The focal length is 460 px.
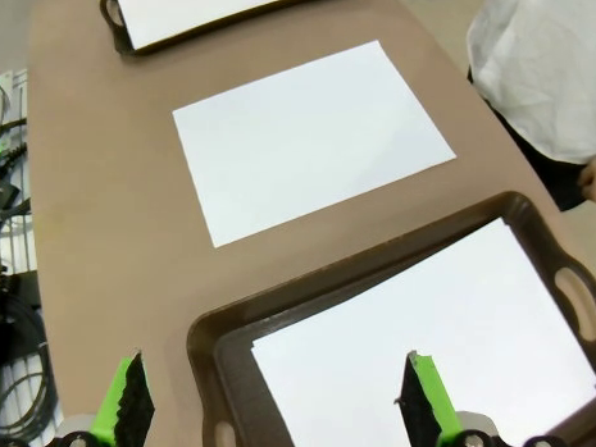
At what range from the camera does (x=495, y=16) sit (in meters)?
0.61

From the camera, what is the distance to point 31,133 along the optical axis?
593mm

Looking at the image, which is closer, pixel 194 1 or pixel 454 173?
pixel 454 173

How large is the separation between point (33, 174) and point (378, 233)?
45.9 centimetres

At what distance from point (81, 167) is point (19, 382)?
13.41 inches

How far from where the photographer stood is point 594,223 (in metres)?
1.40

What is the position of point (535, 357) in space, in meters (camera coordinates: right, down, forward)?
(0.239, 0.133, 0.409)

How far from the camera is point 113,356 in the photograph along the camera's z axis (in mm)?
448

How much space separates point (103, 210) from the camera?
1.727 ft

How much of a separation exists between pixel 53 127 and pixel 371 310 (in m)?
0.50

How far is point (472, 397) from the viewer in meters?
0.40

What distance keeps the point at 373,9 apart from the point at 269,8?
6.17 inches

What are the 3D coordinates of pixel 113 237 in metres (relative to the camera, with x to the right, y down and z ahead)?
(-0.215, 0.016, 0.510)

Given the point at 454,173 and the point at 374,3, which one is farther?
the point at 374,3

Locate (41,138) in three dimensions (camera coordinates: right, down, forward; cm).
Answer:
(-36.7, -12.3, 58.7)

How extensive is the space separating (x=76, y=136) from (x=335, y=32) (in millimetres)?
394

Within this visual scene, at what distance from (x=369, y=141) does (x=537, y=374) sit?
1.052 feet

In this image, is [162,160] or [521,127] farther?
[521,127]

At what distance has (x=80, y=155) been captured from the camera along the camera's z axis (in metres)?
0.57

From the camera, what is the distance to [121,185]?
541 mm

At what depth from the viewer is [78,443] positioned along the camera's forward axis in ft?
0.30

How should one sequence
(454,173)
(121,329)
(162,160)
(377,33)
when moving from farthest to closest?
(377,33) > (162,160) > (454,173) > (121,329)

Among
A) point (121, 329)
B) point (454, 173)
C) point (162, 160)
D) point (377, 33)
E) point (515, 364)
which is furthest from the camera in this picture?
point (377, 33)
